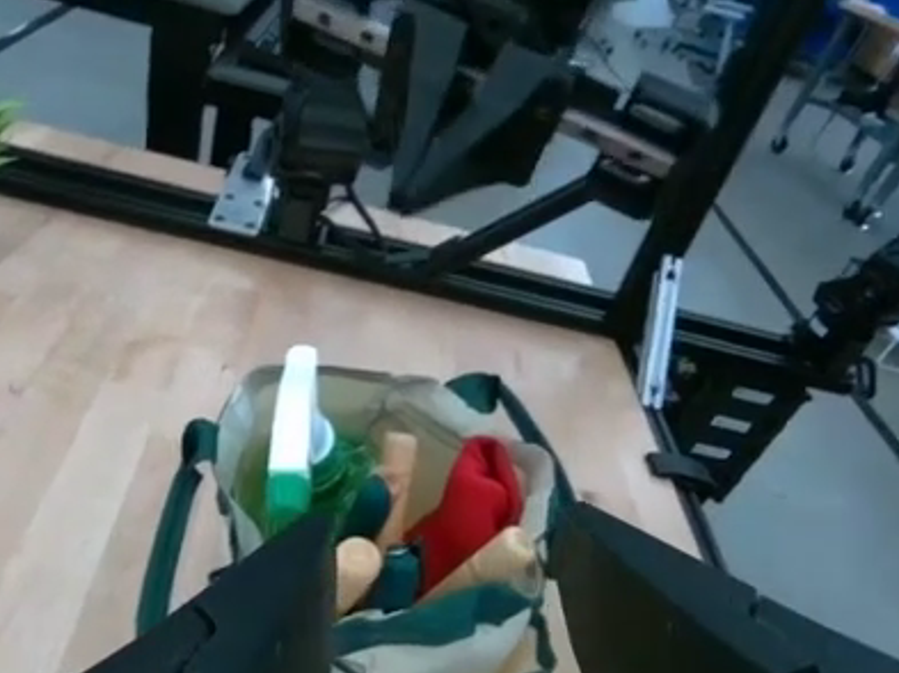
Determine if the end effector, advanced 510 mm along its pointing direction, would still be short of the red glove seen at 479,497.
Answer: nope
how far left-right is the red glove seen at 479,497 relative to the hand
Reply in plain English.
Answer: Roughly 39 mm to the right for the red glove seen at 479,497.
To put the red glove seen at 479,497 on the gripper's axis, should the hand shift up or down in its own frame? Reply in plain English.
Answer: In the gripper's own frame, the vertical direction toward the red glove seen at 479,497 is down.
